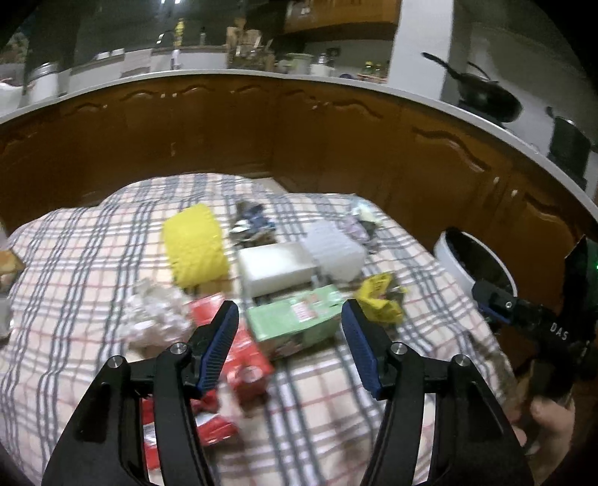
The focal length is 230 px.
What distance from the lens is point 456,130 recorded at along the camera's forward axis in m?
0.508

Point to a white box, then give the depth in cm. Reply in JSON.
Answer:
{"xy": [276, 271], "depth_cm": 23.7}

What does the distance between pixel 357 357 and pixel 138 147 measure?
1.434 meters

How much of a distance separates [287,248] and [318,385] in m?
0.154

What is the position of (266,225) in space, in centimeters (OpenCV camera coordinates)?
(-2.9, -2.7, 30.3)

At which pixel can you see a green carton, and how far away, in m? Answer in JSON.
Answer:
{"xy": [295, 320], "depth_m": 0.179}

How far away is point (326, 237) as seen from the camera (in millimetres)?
265

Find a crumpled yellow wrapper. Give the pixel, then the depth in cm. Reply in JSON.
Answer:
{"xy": [379, 303], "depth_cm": 20.4}

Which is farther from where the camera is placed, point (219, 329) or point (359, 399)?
point (359, 399)

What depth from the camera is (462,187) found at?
1.824 feet

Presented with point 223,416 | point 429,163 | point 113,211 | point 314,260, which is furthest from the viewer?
point 429,163

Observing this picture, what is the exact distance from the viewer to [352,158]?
943mm

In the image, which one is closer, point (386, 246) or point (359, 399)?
point (359, 399)

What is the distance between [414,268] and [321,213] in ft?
0.588

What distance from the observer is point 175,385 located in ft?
0.183

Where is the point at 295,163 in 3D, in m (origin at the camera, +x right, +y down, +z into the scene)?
(0.042, -0.496, 1.333)

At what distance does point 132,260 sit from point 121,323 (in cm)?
9.3

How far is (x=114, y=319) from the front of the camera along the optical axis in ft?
0.601

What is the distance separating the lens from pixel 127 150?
3.295ft

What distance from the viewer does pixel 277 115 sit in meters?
1.350

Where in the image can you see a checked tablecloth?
(74, 262)
